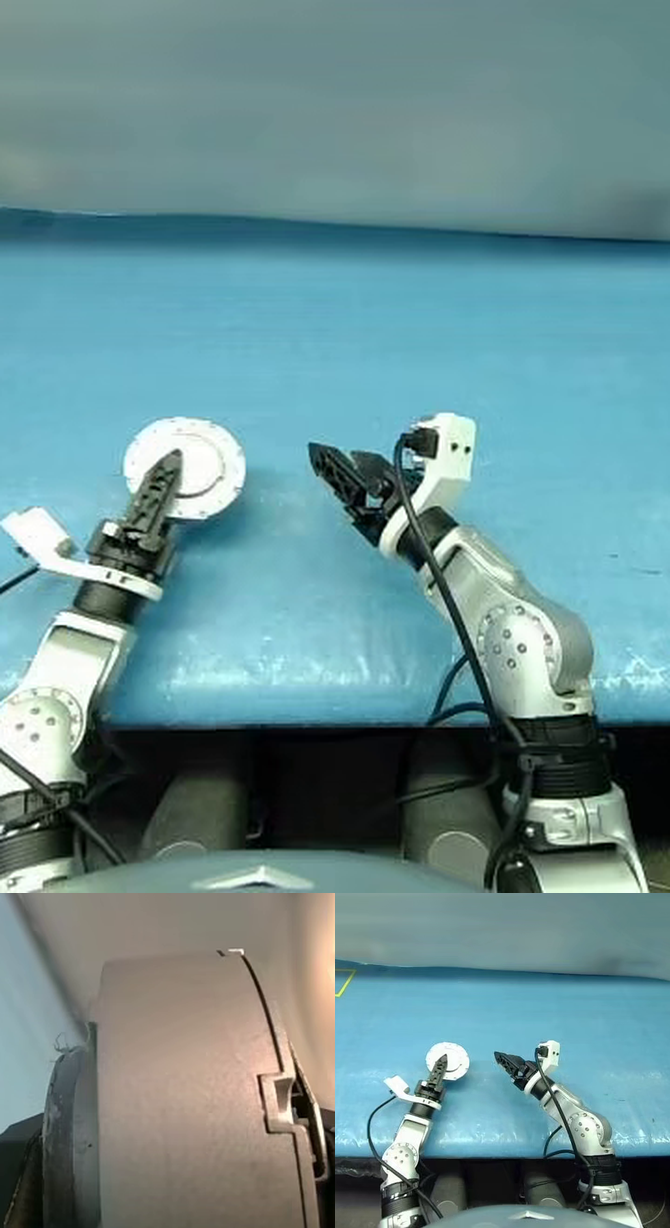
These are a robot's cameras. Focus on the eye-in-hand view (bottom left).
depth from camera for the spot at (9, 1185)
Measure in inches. Approximately 2.7in.
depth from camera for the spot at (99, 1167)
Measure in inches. Approximately 2.9in.
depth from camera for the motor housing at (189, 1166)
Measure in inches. Approximately 2.6in.
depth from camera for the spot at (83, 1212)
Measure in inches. Approximately 2.9in.
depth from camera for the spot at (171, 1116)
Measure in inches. Approximately 2.7in.
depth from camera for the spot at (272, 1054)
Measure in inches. Approximately 3.0in.
